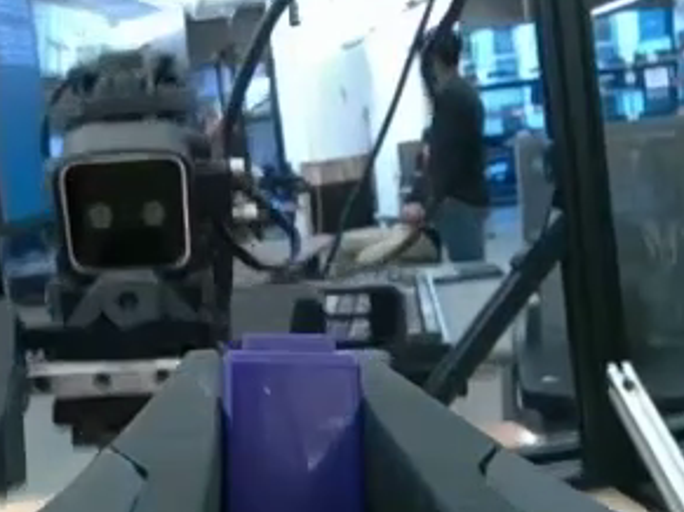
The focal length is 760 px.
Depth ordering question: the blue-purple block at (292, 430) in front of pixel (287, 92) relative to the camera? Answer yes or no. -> yes
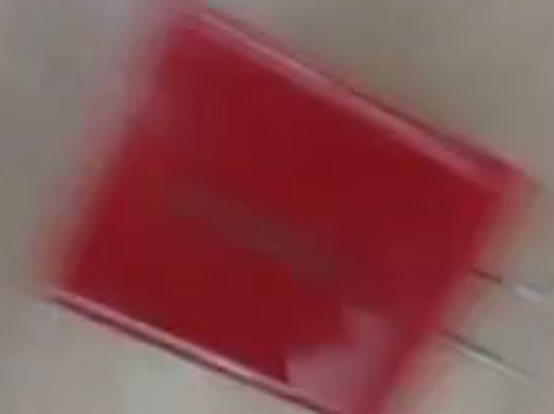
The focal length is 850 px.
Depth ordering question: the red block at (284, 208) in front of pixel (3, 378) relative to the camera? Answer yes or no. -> yes
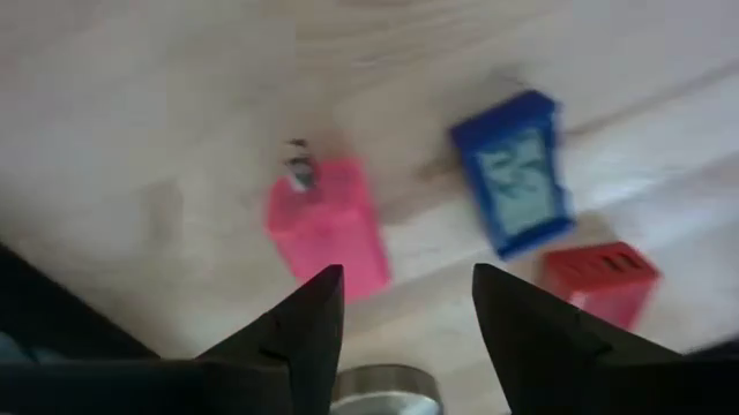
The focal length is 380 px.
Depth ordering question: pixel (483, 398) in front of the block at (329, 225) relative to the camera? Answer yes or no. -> no
